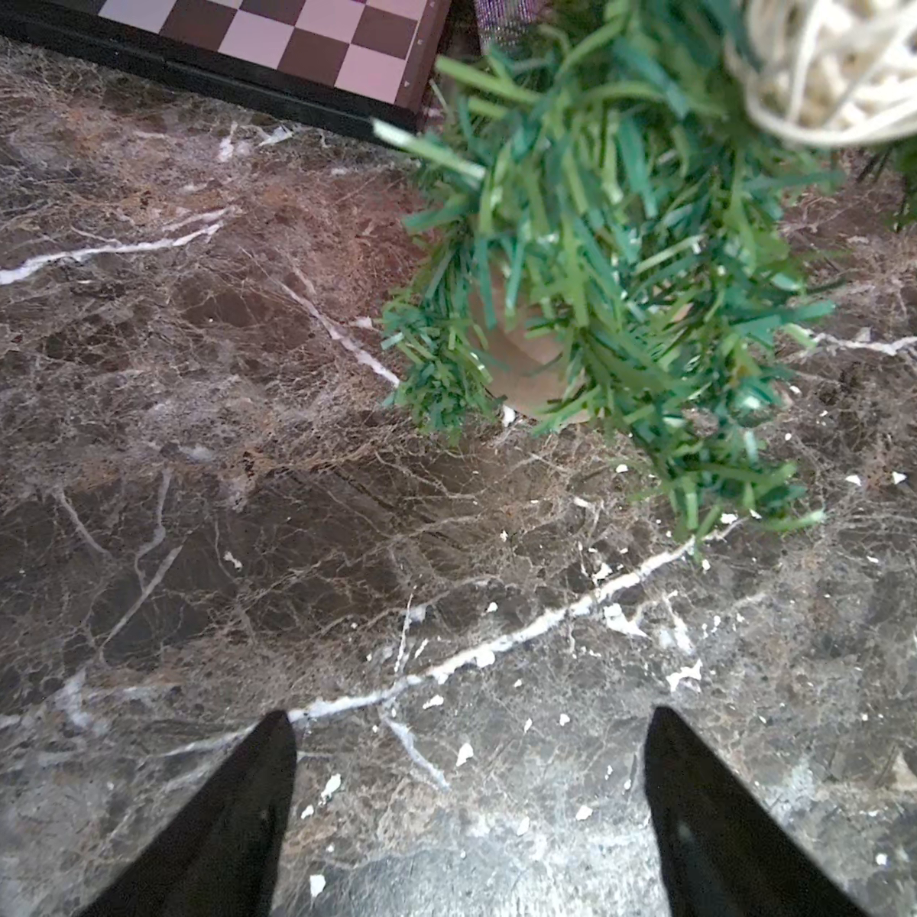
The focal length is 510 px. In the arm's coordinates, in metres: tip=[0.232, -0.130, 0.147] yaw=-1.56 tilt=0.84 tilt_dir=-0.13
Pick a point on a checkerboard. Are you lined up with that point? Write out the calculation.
Checkerboard: pixel (360, 46)
Where the gripper would land, going straight down: (417, 687)
Error right in the image ≈ -0.046 m
Error up in the image ≈ 0.313 m
Image right, in the arm's axes = (cos(yaw), sin(yaw)) = (cos(-1.56), sin(-1.56)) = (0.011, -1.000)
Image up, in the arm's axes = (-sin(yaw), cos(yaw)) = (1.000, 0.011)
Move = error right * image right + error up * image up = -0.046 * (0.011, -1.000) + 0.313 * (1.000, 0.011) = (0.312, 0.049) m
Goal = tip + move = (0.232, -0.130) + (0.312, 0.049) = (0.544, -0.081) m
Length of the move = sqrt(0.312^2 + 0.049^2) = 0.316 m
Lined up (within 0.02 m)? 0.316 >= 0.02, so no
